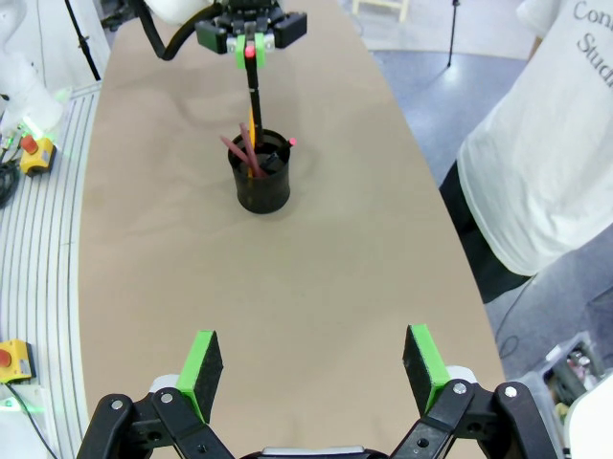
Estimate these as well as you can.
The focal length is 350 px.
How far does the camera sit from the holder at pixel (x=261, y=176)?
Approximately 0.446 meters.

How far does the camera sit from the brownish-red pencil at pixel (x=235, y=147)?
Approximately 0.436 meters.

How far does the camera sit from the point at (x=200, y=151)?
Approximately 0.561 meters.

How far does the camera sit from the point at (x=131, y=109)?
Approximately 0.599 meters.

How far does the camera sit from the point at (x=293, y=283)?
Approximately 0.477 meters.

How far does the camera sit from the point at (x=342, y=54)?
Approximately 0.686 meters.

